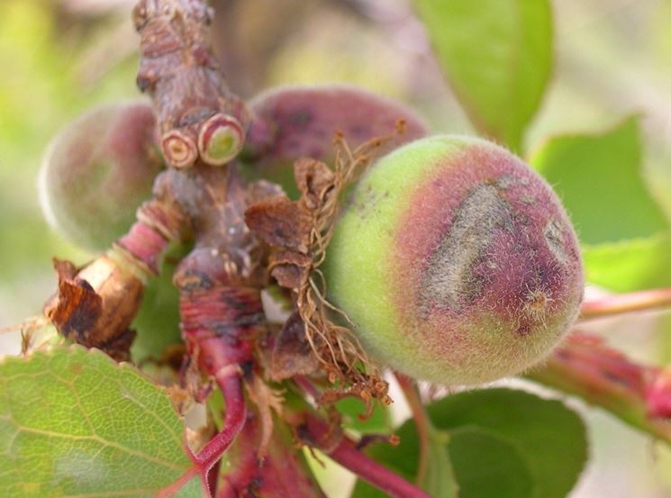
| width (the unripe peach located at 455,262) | 1.9 cm |
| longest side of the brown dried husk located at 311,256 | 2.0 cm |
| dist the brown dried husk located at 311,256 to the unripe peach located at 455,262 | 1.3 cm |
